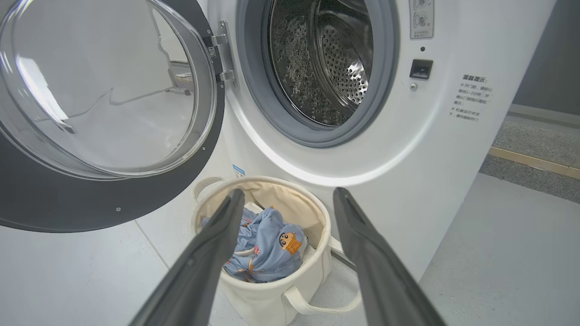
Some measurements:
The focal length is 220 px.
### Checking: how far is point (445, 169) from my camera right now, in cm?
about 30.0 cm

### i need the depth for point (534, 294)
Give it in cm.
about 49.9 cm

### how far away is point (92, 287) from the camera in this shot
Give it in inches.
about 24.2 in

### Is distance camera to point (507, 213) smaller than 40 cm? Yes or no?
no

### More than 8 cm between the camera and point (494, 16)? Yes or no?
yes

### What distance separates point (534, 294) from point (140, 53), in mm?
about 1018 mm

